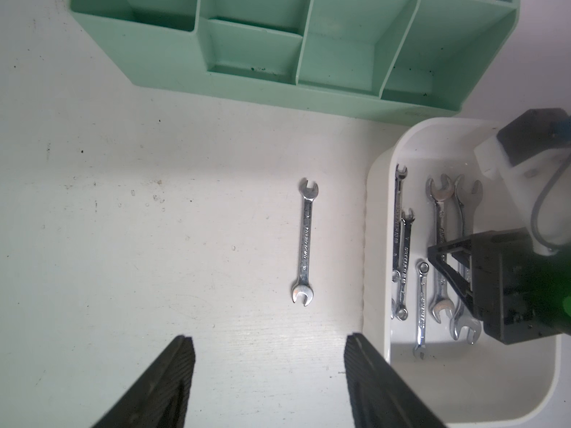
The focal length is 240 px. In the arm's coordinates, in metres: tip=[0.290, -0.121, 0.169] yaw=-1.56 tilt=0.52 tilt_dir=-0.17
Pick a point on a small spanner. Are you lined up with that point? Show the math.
Small spanner: at (424, 268)
Spot straight below the gripper: (256, 265)
Offset right in the image ~ 0.186 m
Offset up in the image ~ -0.006 m
Image right, in the arm's axes = (cos(yaw), sin(yaw)) = (cos(-1.56), sin(-1.56)) = (0.011, -1.000)
Image up, in the arm's axes = (-sin(yaw), cos(yaw)) = (1.000, 0.011)
Move = offset right * image right + offset up * image up = 0.186 * (0.011, -1.000) + (-0.006) * (1.000, 0.011) = (-0.004, -0.186) m
Target = tip + move = (0.290, -0.121) + (-0.004, -0.186) = (0.286, -0.307) m
Length of the move = sqrt((-0.004)**2 + (-0.186)**2) = 0.186 m
Lined up (within 0.02 m)? 0.186 >= 0.02, so no
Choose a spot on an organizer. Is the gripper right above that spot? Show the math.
Organizer: at (385, 57)
Spot straight below the gripper: (256, 265)
Offset right in the image ~ 0.116 m
Offset up in the image ~ 0.185 m
Image right, in the arm's axes = (cos(yaw), sin(yaw)) = (cos(-1.56), sin(-1.56)) = (0.011, -1.000)
Image up, in the arm's axes = (-sin(yaw), cos(yaw)) = (1.000, 0.011)
Move = offset right * image right + offset up * image up = 0.116 * (0.011, -1.000) + 0.185 * (1.000, 0.011) = (0.186, -0.114) m
Target = tip + move = (0.290, -0.121) + (0.186, -0.114) = (0.476, -0.235) m
Length of the move = sqrt(0.186**2 + (-0.114)**2) = 0.218 m
Lined up (within 0.02 m)? 0.218 >= 0.02, so no
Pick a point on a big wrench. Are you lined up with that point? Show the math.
Big wrench: at (407, 217)
Spot straight below the gripper: (256, 265)
Offset right in the image ~ 0.167 m
Offset up in the image ~ 0.047 m
Image right, in the arm's axes = (cos(yaw), sin(yaw)) = (cos(-1.56), sin(-1.56)) = (0.011, -1.000)
Image up, in the arm's axes = (-sin(yaw), cos(yaw)) = (1.000, 0.011)
Move = offset right * image right + offset up * image up = 0.167 * (0.011, -1.000) + 0.047 * (1.000, 0.011) = (0.049, -0.166) m
Target = tip + move = (0.290, -0.121) + (0.049, -0.166) = (0.339, -0.287) m
Length of the move = sqrt(0.049**2 + (-0.166)**2) = 0.173 m
Lined up (within 0.02 m)? 0.173 >= 0.02, so no
